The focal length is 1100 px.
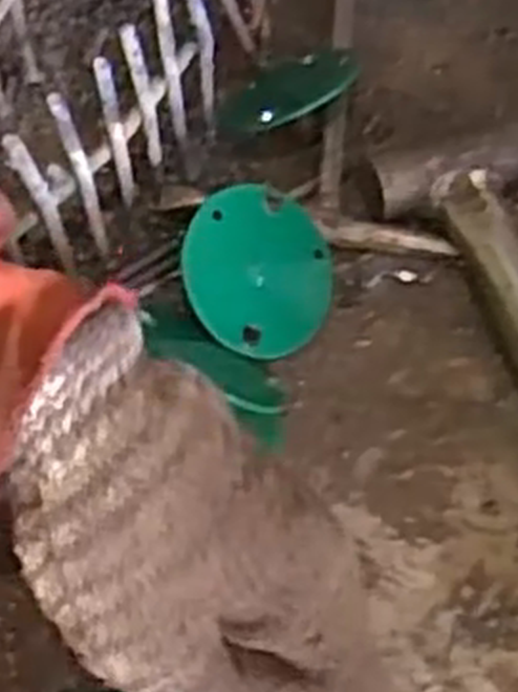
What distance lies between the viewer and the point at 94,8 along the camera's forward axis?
0.53 m

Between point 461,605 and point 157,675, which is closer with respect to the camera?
point 157,675

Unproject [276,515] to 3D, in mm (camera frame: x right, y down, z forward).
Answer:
(5, 46, 315)

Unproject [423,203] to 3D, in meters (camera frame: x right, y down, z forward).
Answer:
(0.068, -0.059, 0.455)

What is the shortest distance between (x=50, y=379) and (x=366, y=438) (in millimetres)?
164

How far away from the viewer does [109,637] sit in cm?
30.7

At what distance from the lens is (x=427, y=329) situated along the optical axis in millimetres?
452

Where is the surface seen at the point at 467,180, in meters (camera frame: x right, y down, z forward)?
(0.087, -0.069, 0.457)

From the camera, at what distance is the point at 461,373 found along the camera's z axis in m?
0.45

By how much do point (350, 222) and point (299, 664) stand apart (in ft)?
0.65

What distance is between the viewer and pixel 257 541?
0.31 metres

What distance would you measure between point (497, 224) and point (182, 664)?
0.726ft

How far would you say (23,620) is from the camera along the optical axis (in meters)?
0.40

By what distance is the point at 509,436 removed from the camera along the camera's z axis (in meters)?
0.43

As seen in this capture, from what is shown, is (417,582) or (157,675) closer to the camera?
(157,675)

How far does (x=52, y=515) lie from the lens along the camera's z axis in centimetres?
30.5

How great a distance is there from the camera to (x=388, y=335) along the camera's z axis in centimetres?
45.1

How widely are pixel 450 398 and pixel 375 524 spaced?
0.06m

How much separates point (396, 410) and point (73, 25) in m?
0.25

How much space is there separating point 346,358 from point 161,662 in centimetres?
16.9
